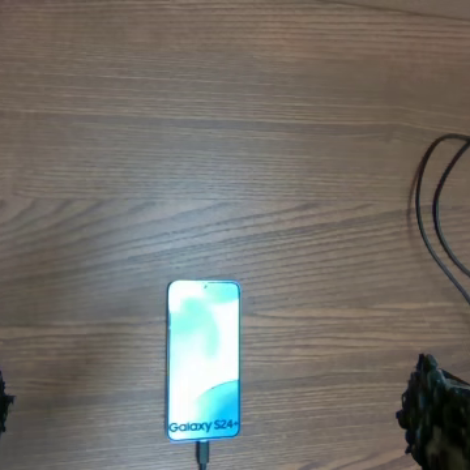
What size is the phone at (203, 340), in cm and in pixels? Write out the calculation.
Physical span ≈ 15.7 cm
Opposite edges: (203, 281), (203, 439)
Apparent span = 439 - 281 = 158 px
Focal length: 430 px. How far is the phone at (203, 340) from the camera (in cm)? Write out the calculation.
Distance = focal length × physical span / apparent span = 430 × 15.7 / 158 = 42.7 cm
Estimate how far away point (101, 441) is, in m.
0.408
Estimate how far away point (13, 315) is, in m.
0.402
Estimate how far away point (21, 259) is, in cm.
40.9
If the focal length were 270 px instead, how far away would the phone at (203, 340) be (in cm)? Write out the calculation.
Distance = focal length × physical span / apparent span = 270 × 15.7 / 158 = 26.8 cm
